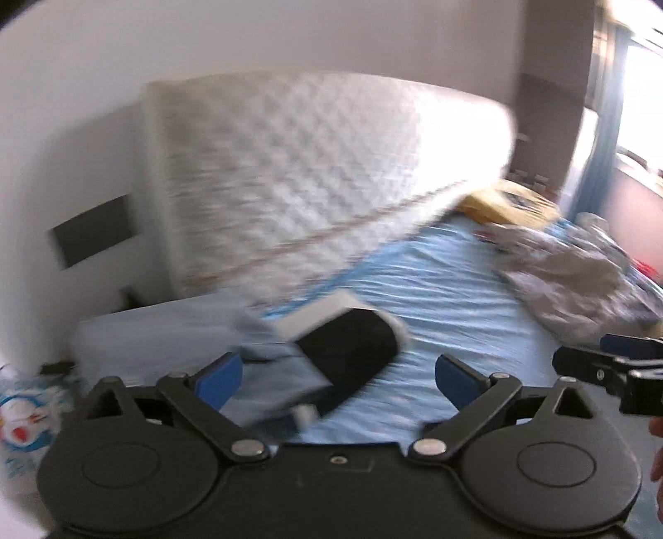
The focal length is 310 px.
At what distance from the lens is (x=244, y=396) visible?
14.44 inches

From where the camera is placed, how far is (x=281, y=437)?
0.470 metres

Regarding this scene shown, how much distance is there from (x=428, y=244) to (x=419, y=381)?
0.519m

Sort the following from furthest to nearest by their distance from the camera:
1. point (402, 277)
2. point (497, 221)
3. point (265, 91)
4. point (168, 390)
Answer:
point (497, 221) → point (402, 277) → point (265, 91) → point (168, 390)

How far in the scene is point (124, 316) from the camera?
375 millimetres

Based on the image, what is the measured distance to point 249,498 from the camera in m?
0.044

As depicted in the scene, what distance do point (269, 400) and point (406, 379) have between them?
0.317m

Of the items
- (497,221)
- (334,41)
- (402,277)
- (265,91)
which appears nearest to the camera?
(265,91)

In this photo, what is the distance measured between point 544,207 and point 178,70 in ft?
5.028

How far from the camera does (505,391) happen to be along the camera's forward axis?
0.264 feet

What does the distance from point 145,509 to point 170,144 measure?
0.472 meters

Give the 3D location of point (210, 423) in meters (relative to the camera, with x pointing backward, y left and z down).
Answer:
(-0.067, 0.032, 0.036)

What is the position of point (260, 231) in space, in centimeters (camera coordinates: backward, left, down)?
(-55.8, 14.5, -9.3)

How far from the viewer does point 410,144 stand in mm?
772

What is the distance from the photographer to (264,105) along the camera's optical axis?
0.451 meters

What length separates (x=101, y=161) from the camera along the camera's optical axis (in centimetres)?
35.9

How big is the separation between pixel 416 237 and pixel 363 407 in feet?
2.098

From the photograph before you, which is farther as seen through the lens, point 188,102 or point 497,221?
point 497,221

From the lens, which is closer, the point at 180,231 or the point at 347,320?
the point at 180,231

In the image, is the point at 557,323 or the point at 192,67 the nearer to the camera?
the point at 192,67

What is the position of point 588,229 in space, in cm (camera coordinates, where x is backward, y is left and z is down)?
(-108.4, -119.0, -24.4)

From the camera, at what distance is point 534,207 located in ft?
3.902

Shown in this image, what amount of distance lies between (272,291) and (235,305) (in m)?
0.162
